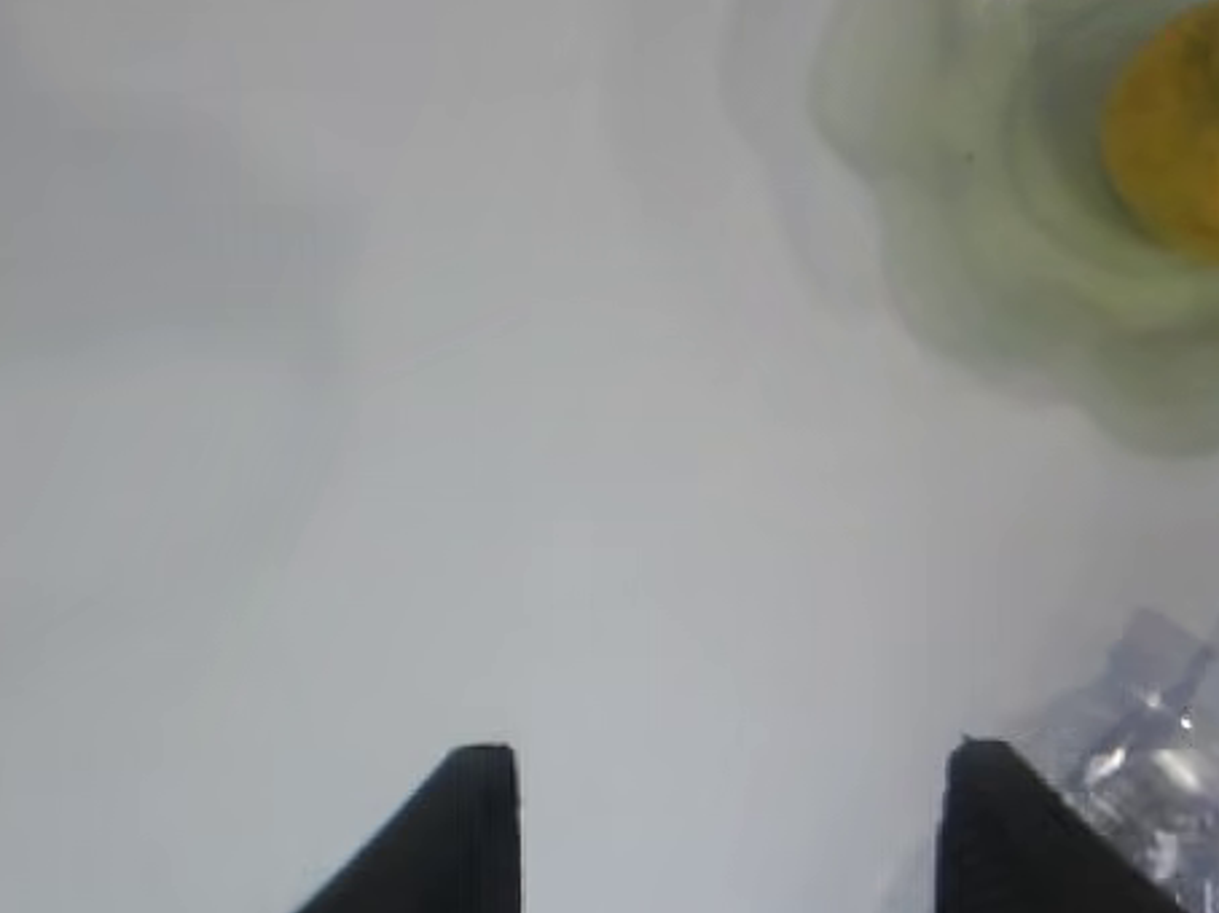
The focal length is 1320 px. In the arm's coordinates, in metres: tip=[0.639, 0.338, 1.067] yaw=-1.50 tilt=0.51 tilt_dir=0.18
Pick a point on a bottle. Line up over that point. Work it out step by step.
Bottle: at (1174, 750)
Spot straight below the gripper: (768, 719)
Offset right in the image ≈ 0.123 m
Offset up in the image ≈ -0.008 m
Image right, in the arm's axes = (cos(yaw), sin(yaw)) = (cos(-1.50), sin(-1.50)) = (0.071, -0.997)
Image up, in the arm's axes = (-sin(yaw), cos(yaw)) = (0.997, 0.071)
Move = offset right · image right + offset up · image up = 0.123 · (0.071, -0.997) + (-0.008) · (0.997, 0.071) = (0.001, -0.123) m
New position = tip + move = (0.639, 0.338) + (0.001, -0.123) = (0.640, 0.215) m
Distance to move = √(0.001² + (-0.123)²) = 0.123 m
Lined up to begin with (within 0.02 m)? 0.123 ≥ 0.02, so no
